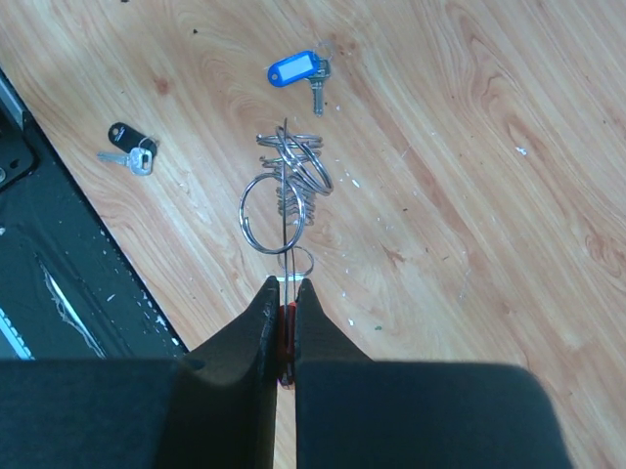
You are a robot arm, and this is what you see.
### I'd like the distance from the camera to the spot at pixel [354, 23].
Approximately 0.381 meters.

### How far into the scene is the spot at pixel [343, 170], counting from the camera?
0.381 meters from the camera.

### How far away from the viewer does the spot at pixel [504, 128] sit?
I'd estimate 0.381 meters.

### Looking at this photo, what's the depth of the spot at pixel [577, 87]?
Around 0.381 meters.

